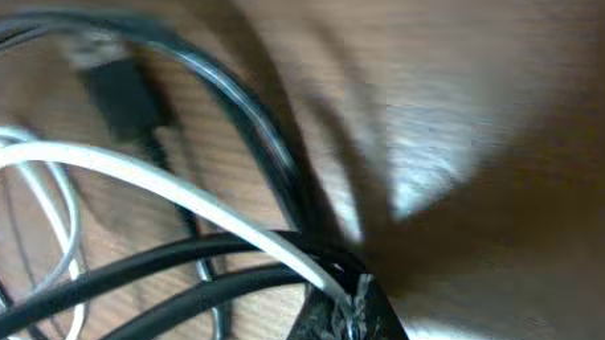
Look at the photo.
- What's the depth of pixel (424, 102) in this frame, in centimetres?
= 8.1
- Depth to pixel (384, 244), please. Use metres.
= 0.094
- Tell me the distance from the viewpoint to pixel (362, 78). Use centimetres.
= 8.8
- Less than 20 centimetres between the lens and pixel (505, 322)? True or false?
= True
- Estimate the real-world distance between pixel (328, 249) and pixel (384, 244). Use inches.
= 0.5
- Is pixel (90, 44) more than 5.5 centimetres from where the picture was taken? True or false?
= True
